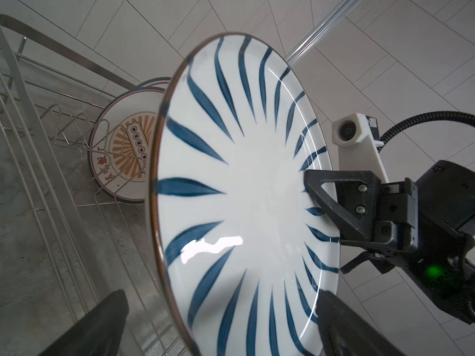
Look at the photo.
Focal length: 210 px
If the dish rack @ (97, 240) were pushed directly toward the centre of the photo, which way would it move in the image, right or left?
Right
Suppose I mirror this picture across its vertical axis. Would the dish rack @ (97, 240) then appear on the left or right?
Right
